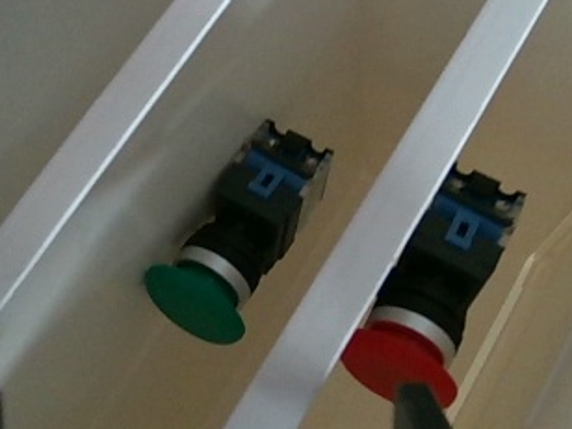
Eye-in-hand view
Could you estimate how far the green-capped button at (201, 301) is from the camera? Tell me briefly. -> Somewhere near 0.245 m.
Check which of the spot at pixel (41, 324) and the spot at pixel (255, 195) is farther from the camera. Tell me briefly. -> My answer is the spot at pixel (255, 195).
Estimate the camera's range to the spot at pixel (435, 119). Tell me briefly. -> Looks like 0.169 m.
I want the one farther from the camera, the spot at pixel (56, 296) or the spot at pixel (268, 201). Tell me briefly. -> The spot at pixel (268, 201) lies farther out.
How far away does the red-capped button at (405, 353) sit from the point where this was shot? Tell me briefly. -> Roughly 0.228 m from the viewpoint.
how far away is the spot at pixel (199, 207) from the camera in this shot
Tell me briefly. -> Around 0.259 m.
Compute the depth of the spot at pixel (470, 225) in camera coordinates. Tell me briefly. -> It's 0.235 m away.
